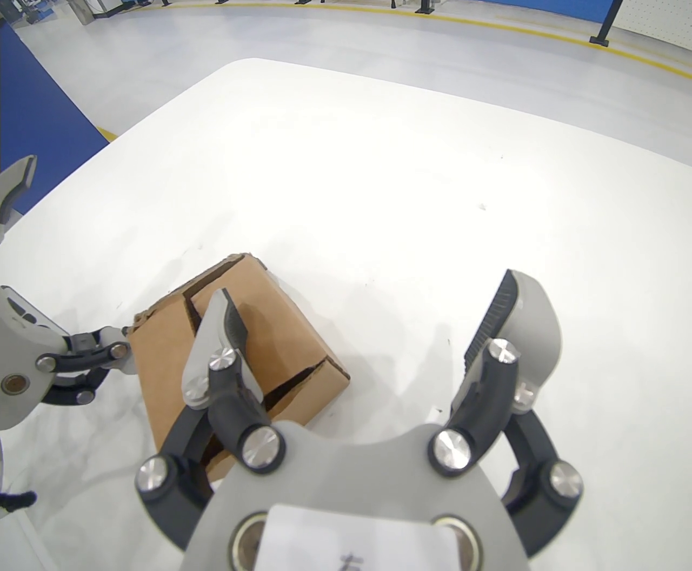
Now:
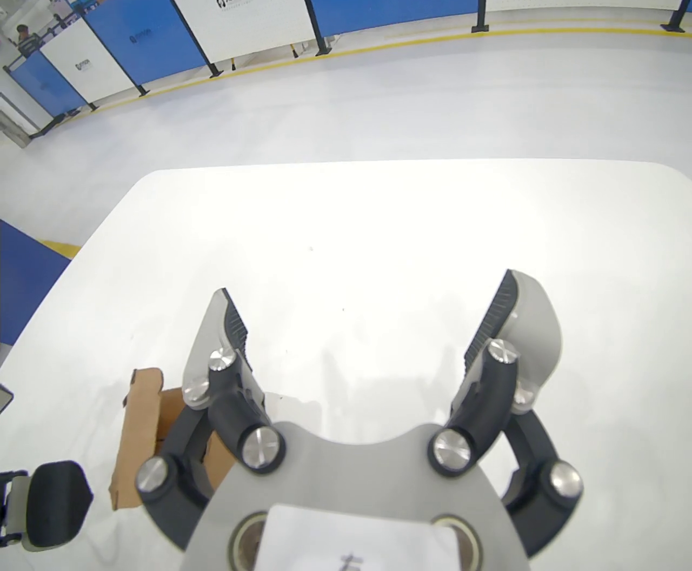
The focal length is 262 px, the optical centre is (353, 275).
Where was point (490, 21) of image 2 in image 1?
[612, 38]
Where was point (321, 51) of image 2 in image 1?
[422, 9]
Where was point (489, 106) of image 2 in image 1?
[594, 123]
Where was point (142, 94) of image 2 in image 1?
[219, 2]
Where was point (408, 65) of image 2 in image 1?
[515, 52]
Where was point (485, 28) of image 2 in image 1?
[605, 42]
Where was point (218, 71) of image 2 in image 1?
[305, 0]
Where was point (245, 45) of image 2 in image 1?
out of view
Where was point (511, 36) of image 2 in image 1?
[629, 60]
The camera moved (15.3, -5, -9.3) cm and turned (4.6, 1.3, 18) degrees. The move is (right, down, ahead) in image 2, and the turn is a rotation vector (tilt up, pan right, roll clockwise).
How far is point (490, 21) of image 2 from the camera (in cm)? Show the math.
Match in image 1: (612, 38)
Lens distortion: too large to triangulate
Depth by eye: about 214.3 cm
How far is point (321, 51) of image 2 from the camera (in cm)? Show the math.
Match in image 1: (422, 9)
Lens distortion: too large to triangulate
Depth by eye: about 266.5 cm
